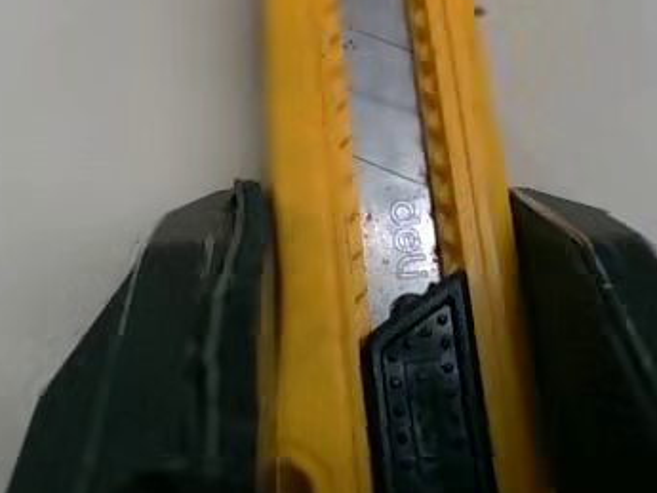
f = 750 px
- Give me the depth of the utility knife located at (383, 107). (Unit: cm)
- 9.4cm
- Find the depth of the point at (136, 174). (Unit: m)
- 0.098m
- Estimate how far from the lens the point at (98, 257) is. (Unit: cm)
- 9.4cm
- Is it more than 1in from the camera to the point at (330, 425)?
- yes
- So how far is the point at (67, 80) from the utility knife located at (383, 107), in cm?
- 4.4cm
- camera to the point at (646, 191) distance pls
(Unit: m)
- 0.101m
